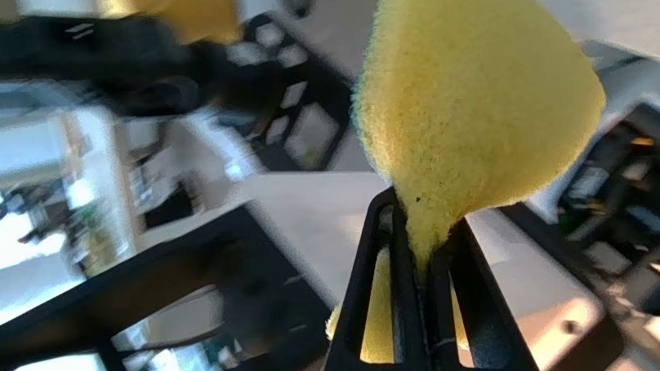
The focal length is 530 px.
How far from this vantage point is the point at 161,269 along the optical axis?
10.67 inches

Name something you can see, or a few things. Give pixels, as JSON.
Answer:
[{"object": "yellow sponge", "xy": [472, 80]}]

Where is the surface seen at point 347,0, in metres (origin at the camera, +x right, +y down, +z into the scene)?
(0.063, -0.625, 1.840)

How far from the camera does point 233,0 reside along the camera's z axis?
2344 mm

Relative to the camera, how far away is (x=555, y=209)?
109.0cm

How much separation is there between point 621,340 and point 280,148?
1.341 ft

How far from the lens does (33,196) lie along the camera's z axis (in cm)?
403.9

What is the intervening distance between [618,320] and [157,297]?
0.33 m

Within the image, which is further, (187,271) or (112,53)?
(112,53)

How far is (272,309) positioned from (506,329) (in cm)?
18.1

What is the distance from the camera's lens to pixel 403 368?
0.09 m

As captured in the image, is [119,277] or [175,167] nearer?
[119,277]

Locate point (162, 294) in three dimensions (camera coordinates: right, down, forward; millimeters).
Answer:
(-87, 58, 277)

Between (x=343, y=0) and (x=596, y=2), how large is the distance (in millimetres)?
1626

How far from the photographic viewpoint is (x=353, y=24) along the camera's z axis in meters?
1.84

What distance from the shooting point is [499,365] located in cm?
8.8

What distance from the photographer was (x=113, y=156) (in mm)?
1377

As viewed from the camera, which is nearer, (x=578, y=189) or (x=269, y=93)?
(x=269, y=93)
